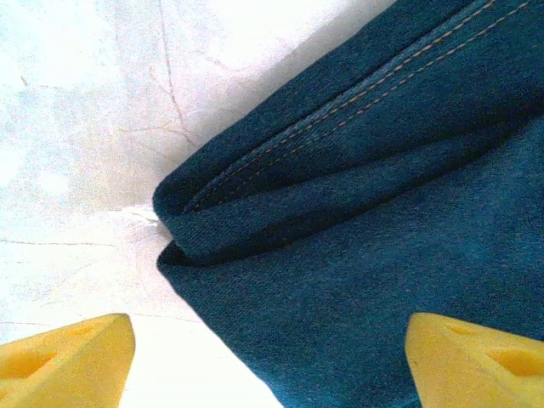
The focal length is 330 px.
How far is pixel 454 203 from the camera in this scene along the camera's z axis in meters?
0.111

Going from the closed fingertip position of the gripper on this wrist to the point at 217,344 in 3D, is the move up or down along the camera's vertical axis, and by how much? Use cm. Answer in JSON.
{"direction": "down", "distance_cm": 3.4}

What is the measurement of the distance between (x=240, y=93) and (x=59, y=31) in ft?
0.170

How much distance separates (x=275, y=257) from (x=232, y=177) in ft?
0.098

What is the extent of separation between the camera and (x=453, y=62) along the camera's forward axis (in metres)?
0.116

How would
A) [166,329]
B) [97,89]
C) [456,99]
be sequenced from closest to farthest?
1. [97,89]
2. [456,99]
3. [166,329]

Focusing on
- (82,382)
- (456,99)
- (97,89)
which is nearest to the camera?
(82,382)

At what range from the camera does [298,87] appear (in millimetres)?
108

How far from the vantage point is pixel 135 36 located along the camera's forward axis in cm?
9.3

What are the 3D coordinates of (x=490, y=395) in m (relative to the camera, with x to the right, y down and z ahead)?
(0.041, 0.035, 0.061)

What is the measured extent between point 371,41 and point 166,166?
7.9 centimetres

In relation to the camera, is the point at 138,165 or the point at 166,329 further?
the point at 166,329

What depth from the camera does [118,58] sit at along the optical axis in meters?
0.095

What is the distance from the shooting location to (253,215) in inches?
4.20

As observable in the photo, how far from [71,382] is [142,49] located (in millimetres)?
85

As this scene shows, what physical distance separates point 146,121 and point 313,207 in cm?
6.0

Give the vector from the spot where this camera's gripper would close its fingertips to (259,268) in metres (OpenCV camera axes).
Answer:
(-0.003, -0.015, 0.014)

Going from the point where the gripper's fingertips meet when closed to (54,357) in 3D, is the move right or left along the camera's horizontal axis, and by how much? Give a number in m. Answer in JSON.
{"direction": "left", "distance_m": 0.044}

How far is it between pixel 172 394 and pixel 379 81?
17.8 cm

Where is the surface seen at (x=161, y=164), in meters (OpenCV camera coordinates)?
(-0.036, -0.014, 0.113)

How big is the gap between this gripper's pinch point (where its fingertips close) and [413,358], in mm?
40

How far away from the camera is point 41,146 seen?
0.328 feet

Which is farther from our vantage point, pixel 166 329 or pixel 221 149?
pixel 166 329

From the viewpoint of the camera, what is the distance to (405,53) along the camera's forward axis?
11.0 centimetres

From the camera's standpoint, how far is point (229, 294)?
10.8 centimetres

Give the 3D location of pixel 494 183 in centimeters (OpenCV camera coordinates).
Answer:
(7.7, -0.7, 11.2)
